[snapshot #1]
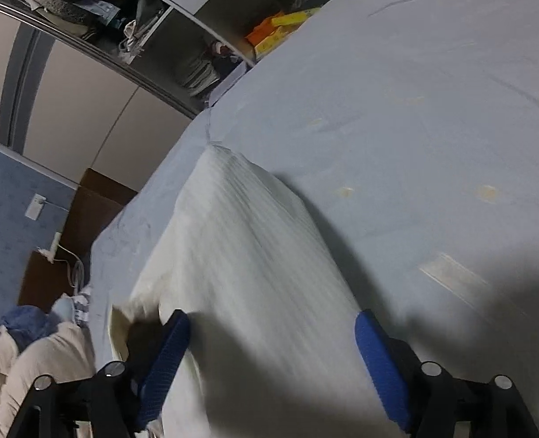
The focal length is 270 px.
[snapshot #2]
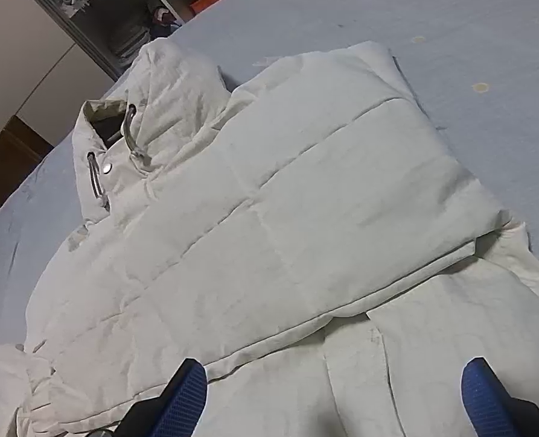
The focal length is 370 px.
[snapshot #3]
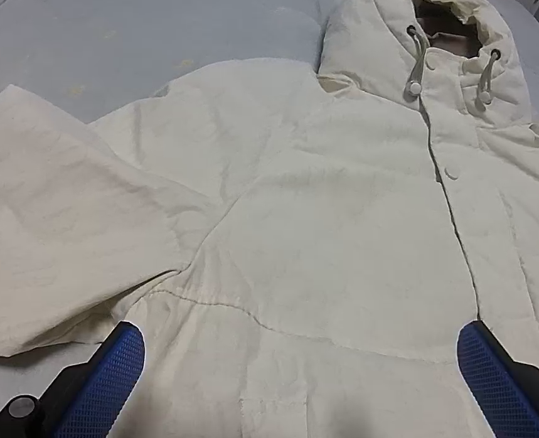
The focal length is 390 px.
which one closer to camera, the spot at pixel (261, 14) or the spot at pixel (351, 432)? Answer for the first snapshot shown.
spot at pixel (351, 432)

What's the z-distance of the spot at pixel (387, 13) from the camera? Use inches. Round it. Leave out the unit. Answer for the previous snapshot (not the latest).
15

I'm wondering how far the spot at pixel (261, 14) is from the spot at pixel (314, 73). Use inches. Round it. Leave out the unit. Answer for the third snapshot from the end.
49

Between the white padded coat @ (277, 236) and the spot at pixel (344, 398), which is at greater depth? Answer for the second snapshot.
white padded coat @ (277, 236)

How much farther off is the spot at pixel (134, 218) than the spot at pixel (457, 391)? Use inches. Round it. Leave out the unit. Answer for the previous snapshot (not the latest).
10

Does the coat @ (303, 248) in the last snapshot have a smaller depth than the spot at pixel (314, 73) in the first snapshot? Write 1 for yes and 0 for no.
1

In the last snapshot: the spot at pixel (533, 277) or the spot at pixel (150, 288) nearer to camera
spot at pixel (150, 288)

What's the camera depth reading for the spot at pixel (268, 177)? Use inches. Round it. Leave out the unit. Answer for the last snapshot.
10

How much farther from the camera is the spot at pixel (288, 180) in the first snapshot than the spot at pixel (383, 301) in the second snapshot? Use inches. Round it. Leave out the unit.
5

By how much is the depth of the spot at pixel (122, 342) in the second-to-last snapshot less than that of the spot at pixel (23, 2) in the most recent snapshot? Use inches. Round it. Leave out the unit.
6

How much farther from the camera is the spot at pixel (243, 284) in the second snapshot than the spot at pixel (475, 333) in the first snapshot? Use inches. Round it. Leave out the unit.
4

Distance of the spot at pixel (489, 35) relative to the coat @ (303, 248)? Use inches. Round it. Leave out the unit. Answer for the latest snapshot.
12

